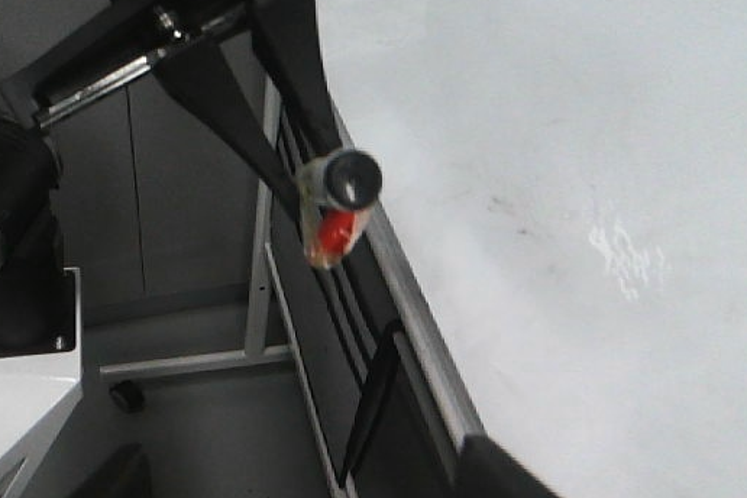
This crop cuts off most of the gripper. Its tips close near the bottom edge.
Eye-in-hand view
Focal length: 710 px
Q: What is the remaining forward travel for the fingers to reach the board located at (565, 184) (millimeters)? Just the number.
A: 312
